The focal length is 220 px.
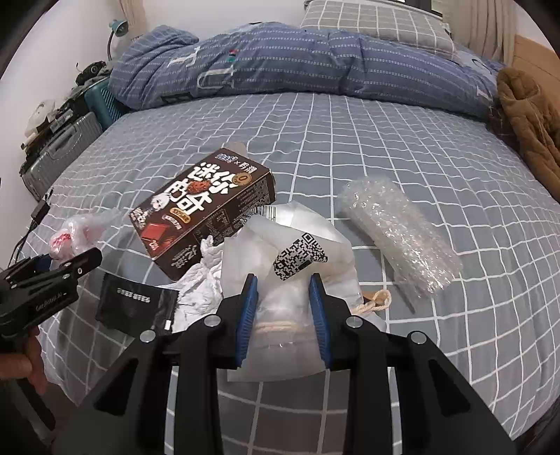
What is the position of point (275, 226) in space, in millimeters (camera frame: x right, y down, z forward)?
(-5, -1, 117)

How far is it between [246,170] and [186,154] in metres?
0.216

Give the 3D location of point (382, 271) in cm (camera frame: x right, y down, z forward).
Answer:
(9.2, 4.1, 18.7)

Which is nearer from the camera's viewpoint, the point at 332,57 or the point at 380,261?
the point at 380,261

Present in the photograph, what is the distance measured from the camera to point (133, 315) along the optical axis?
16.5 centimetres

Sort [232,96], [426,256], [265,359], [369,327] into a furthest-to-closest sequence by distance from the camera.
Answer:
[232,96], [426,256], [265,359], [369,327]

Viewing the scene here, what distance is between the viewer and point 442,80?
16.68 inches

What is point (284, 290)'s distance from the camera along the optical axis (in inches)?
4.04

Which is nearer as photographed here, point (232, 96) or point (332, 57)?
point (332, 57)

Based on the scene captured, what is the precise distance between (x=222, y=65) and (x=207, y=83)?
0.291 feet

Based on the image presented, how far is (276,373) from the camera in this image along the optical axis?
0.285 feet

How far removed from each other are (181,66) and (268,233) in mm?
818

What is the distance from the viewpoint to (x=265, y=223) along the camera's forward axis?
0.122 m

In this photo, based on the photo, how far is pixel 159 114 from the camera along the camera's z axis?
61.7 centimetres

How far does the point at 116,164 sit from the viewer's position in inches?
15.72

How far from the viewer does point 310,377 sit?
0.132m

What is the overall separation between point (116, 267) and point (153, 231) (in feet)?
0.316
